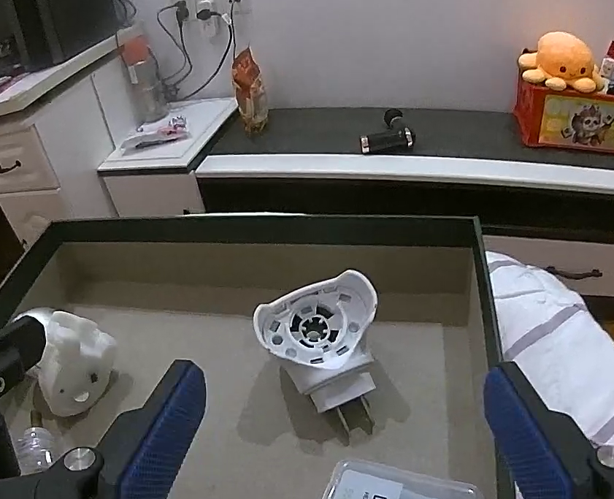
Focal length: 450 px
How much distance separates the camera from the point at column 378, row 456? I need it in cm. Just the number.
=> 18.9
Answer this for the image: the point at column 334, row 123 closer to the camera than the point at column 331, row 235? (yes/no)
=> No.
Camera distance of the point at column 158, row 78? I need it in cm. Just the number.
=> 124.6
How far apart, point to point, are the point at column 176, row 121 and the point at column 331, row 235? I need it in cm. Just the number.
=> 104.4
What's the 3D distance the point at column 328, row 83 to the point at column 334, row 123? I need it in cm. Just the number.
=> 15.6
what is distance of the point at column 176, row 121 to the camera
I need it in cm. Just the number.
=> 116.2
